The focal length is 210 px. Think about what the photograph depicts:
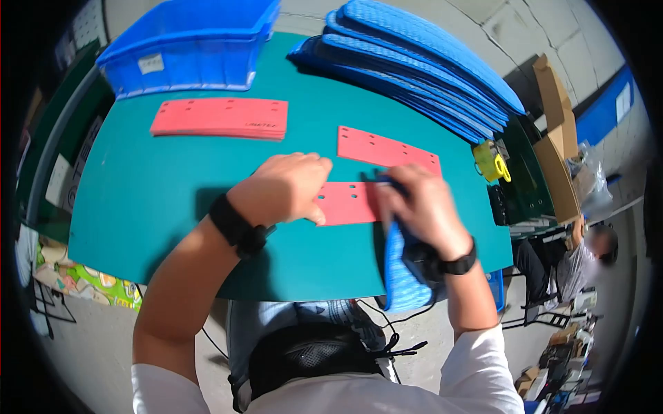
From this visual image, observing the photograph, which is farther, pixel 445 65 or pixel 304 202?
pixel 445 65

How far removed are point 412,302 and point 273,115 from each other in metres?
0.354

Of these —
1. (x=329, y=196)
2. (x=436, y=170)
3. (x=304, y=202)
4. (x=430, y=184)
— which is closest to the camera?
(x=304, y=202)

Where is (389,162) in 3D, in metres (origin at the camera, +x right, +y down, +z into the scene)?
(0.091, -0.082, 0.355)

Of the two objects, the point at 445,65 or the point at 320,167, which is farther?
the point at 445,65

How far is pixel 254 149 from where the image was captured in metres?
0.285

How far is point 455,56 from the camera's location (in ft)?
0.886

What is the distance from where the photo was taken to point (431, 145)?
17.54 inches

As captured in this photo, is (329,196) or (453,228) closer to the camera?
(453,228)

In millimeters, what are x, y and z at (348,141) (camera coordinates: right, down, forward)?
(19, -111, 337)

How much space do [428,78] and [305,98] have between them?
0.248 meters

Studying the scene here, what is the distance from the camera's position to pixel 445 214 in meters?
0.227

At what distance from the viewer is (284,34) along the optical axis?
0.394 m

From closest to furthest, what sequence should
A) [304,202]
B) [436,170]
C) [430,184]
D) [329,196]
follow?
[304,202] < [430,184] < [329,196] < [436,170]

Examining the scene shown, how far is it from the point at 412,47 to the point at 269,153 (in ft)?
1.001

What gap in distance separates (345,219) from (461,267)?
6.60 inches

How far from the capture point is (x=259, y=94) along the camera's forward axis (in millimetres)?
318

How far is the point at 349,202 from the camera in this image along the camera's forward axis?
30.4cm

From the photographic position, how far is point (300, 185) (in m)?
0.198

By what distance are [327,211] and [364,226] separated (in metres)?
0.057

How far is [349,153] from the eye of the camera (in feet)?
1.081

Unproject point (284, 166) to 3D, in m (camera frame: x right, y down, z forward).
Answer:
(-0.053, -0.043, 0.208)

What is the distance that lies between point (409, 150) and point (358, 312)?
374 mm
